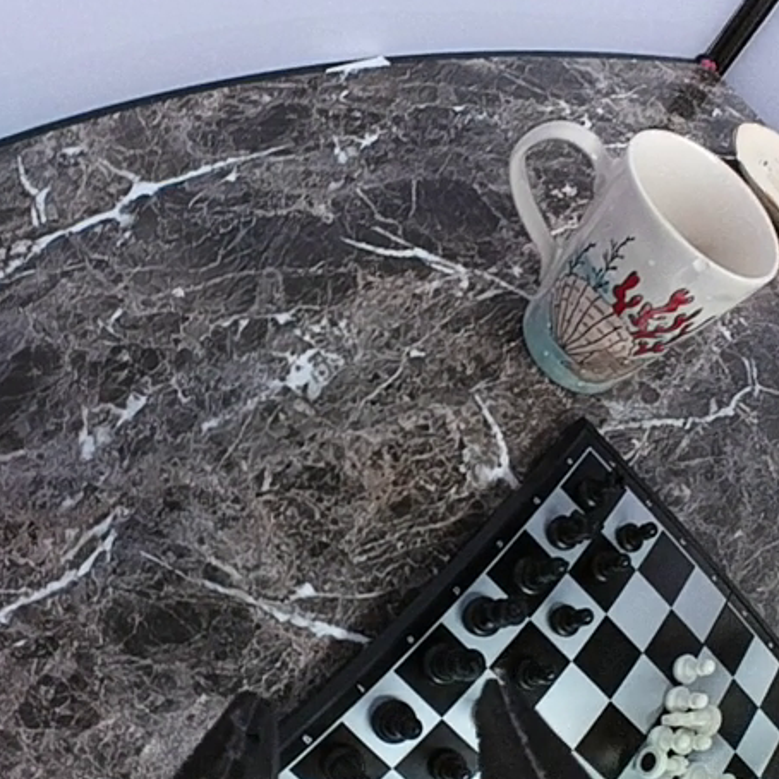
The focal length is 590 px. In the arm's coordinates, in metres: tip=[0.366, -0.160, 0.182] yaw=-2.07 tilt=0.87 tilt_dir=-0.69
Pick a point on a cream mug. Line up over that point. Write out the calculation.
Cream mug: pixel (675, 241)
Where the gripper would land: (293, 680)
Offset right in the picture ≈ 0.138 m
Offset up in the picture ≈ 0.159 m
Picture right, in the arm's axes = (cos(yaw), sin(yaw)) = (cos(-2.07), sin(-2.07)) = (-0.479, -0.878)
Picture up, in the arm's axes = (-sin(yaw), cos(yaw)) = (0.878, -0.479)
Move = offset right · picture right + offset up · picture up = 0.138 · (-0.479, -0.878) + 0.159 · (0.878, -0.479) = (0.073, -0.197) m
Target = tip + move = (0.366, -0.160) + (0.073, -0.197) = (0.439, -0.357) m
Distance to move = √(0.073² + (-0.197)²) = 0.210 m
Lined up before moving (within 0.02 m)? 0.210 ≥ 0.02, so no
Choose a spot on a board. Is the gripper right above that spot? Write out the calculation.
Board: pixel (671, 606)
Where the gripper would land: (293, 680)
Offset right in the picture ≈ 0.200 m
Offset up in the picture ≈ 0.025 m
Picture right, in the arm's axes = (cos(yaw), sin(yaw)) = (cos(-2.07), sin(-2.07)) = (-0.479, -0.878)
Picture up, in the arm's axes = (-sin(yaw), cos(yaw)) = (0.878, -0.479)
Move = offset right · picture right + offset up · picture up = 0.200 · (-0.479, -0.878) + 0.025 · (0.878, -0.479) = (-0.074, -0.188) m
Target = tip + move = (0.366, -0.160) + (-0.074, -0.188) = (0.292, -0.348) m
Distance to move = √((-0.074)² + (-0.188)²) = 0.202 m
Lined up (within 0.02 m)? 0.202 ≥ 0.02, so no
